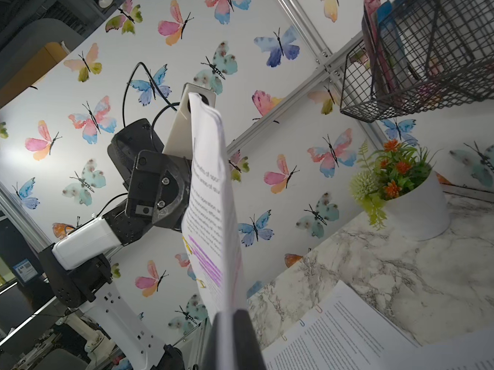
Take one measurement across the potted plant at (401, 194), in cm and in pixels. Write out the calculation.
Physical span ≈ 15.3 cm
Edge pixels: (394, 225), (414, 147)
Apparent span = sqrt((414 - 394)^2 + (225 - 147)^2) = 81 px
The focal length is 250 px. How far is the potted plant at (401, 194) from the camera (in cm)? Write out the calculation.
Distance = focal length * physical span / apparent span = 250 * 15.3 / 81 = 47.2 cm
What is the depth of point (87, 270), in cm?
49.2
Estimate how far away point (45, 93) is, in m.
0.796
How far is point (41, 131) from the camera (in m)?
0.804
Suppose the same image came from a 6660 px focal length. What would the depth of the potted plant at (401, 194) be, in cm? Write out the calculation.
Distance = focal length * physical span / apparent span = 6660 * 15.3 / 81 = 1258.0 cm
